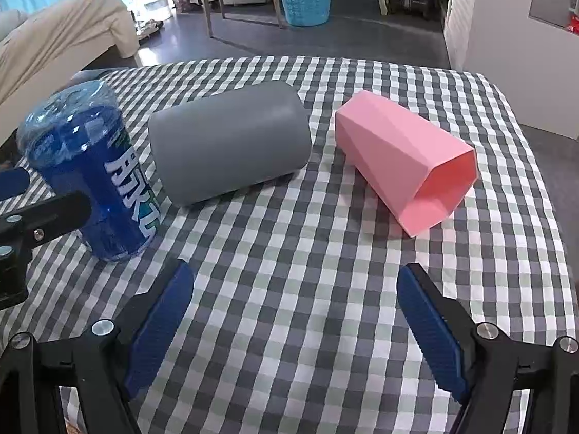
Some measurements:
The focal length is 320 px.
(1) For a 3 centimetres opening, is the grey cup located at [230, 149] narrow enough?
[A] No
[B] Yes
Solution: A
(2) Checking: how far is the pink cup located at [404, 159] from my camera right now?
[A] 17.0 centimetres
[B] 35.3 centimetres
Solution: A
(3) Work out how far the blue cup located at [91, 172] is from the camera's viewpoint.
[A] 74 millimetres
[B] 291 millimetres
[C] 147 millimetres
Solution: C
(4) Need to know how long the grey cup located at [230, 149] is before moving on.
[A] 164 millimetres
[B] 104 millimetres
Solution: B
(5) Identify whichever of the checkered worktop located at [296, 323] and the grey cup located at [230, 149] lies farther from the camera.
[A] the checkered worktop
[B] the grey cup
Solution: B
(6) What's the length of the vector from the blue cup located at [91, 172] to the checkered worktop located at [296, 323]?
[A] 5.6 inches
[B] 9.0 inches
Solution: A
